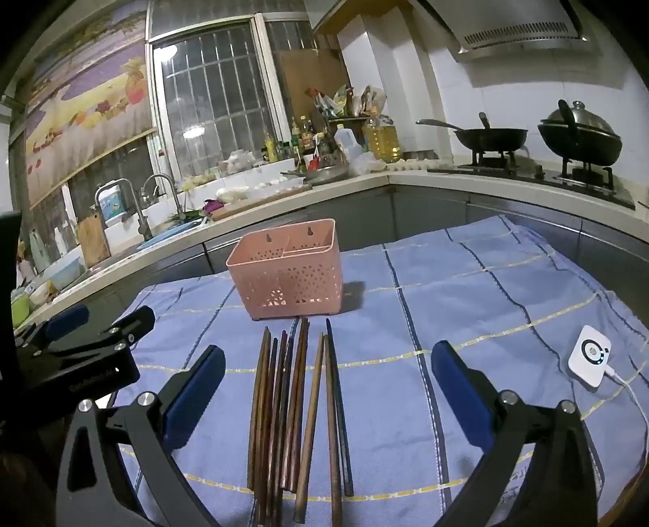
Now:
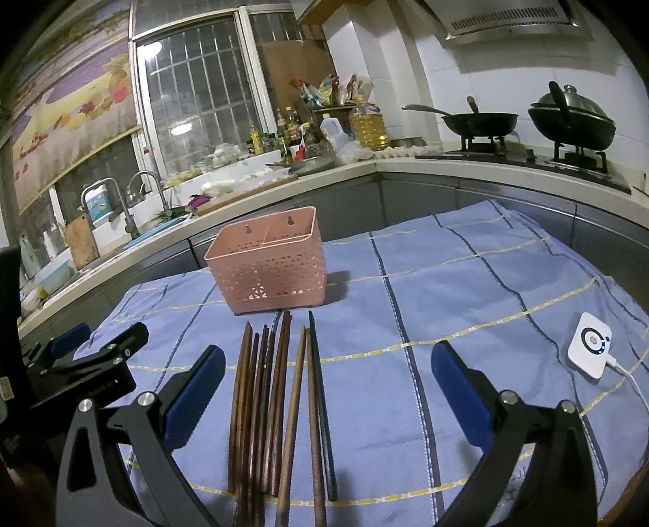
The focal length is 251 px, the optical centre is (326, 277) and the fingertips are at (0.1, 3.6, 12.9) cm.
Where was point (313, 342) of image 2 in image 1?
[331, 349]
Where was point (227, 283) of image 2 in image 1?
[247, 289]
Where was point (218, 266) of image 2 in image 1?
[238, 273]
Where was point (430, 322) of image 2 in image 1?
[441, 332]
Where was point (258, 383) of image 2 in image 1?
[278, 386]
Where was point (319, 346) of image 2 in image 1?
[336, 352]
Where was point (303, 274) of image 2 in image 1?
[322, 284]
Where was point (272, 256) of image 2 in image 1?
[293, 266]
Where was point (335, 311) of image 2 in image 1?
[351, 320]
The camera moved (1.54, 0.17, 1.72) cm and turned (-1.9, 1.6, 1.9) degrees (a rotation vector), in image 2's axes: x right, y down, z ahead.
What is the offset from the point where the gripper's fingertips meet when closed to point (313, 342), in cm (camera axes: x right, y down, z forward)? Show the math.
In image 1: (331, 349)
Lens distortion: small
With the camera's turn undone = (331, 349) rotated by (1.9, -1.6, -1.9) degrees = (326, 340)
Shift in x = 326 - 313 = 13 px
Pixels from centre = 326 - 326 = 0 px
Depth = (focal length * move right - pixels from centre * move ahead) / shift = (251 * 1.54 - 0 * 1.72) / 13 = (386.54 - 0) / 13 = 386.54 / 13 = 29.7 cm
Right of the camera: about -1.5 cm
Down from the camera: about 7.9 cm
Offset = (right, down, depth) - fingertips = (-1.5, 7.9, 29.7) - (0.1, 3.6, 12.9) = (-1.6, 4.3, 16.8) cm
Between the fingers? no
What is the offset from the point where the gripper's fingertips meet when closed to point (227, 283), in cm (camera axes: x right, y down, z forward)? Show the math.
In image 1: (247, 289)
Lens distortion: too large to triangulate
Estimated depth: about 34.5 cm
Right of the camera: about -14.5 cm
Down from the camera: about 0.8 cm
Offset = (right, down, depth) - fingertips = (-14.5, 0.8, 34.5) - (0.1, 3.6, 12.9) = (-14.6, -2.8, 21.6) cm
Between the fingers? no
